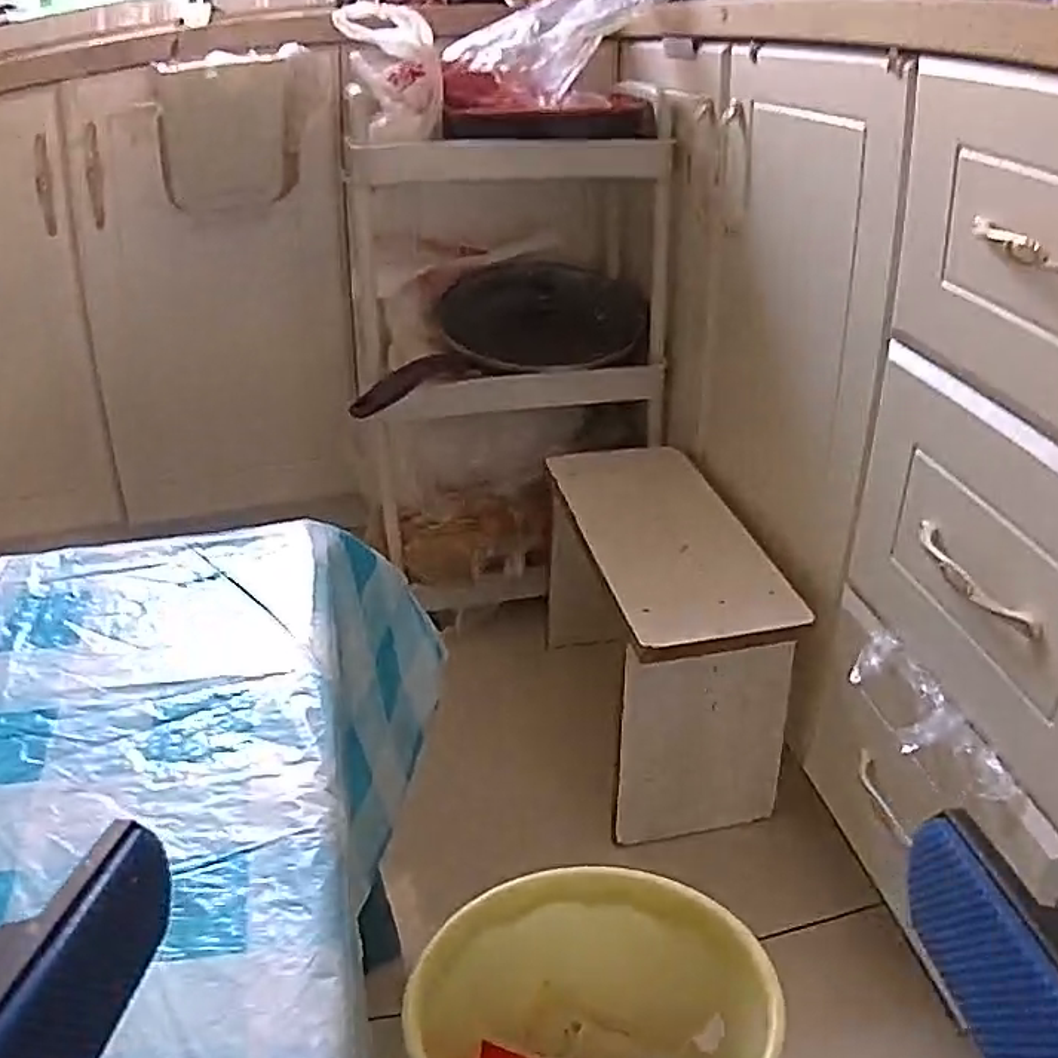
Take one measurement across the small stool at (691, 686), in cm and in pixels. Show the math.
Actual size: about 43.3 cm
Opposite edges: (646, 449), (718, 826)
Apparent size = sqrt((718 - 646)^2 + (826 - 449)^2) = 384 px
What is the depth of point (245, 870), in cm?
34.9
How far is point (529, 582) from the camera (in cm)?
117.9
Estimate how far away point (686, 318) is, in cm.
103.0
